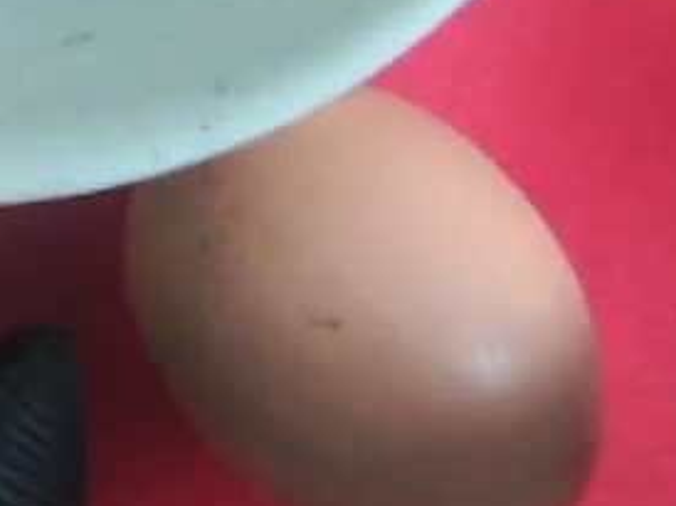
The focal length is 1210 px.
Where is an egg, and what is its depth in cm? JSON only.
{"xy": [361, 312], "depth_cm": 11.2}
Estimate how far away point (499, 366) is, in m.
0.113
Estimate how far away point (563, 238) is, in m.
0.149
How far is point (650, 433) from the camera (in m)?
0.145
